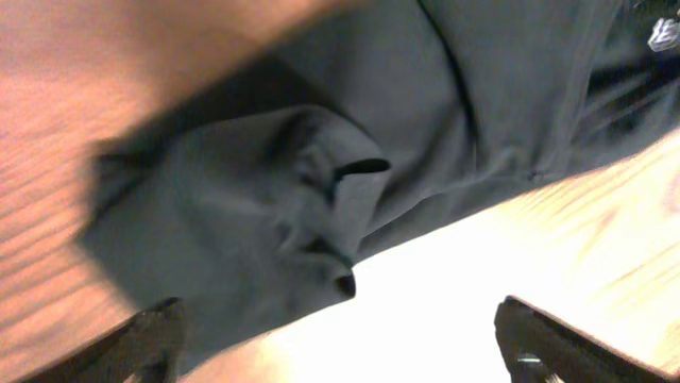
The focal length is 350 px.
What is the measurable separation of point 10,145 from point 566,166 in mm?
373

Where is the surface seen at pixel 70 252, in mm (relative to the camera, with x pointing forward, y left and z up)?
(218, 174, -39)

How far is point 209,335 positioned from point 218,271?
4.8cm

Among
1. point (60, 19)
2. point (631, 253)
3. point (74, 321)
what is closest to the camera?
point (60, 19)

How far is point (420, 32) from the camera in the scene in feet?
0.747

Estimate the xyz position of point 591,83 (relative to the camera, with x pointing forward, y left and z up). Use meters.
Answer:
(0.252, -0.183, 0.080)

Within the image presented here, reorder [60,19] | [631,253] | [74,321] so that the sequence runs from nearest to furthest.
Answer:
[60,19] → [74,321] → [631,253]

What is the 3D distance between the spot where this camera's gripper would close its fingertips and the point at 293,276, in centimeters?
15.4

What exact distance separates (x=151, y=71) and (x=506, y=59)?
0.233m

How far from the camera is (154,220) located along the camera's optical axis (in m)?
0.223

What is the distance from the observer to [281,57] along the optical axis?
8.55 inches

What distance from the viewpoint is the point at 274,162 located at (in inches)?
8.80

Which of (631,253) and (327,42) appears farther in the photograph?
(631,253)

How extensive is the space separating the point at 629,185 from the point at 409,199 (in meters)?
0.185

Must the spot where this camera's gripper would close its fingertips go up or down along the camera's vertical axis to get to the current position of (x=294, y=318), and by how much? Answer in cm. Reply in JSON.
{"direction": "down", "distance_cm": 5.8}

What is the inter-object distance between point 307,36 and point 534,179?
0.194 metres

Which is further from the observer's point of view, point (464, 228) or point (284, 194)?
point (464, 228)

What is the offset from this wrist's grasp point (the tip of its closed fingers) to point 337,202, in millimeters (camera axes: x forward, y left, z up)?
(141, 3, 27)

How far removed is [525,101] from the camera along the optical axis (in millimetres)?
247

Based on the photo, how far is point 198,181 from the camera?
21.9 cm

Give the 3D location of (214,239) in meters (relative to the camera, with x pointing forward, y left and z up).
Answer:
(0.231, 0.086, -0.032)

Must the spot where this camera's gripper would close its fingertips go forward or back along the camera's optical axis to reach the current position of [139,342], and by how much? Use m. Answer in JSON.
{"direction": "back", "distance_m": 0.024}

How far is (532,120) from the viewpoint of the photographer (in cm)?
25.1

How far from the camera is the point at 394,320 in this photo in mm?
263

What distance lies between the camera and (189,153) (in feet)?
0.715

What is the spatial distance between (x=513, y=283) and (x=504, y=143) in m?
0.112
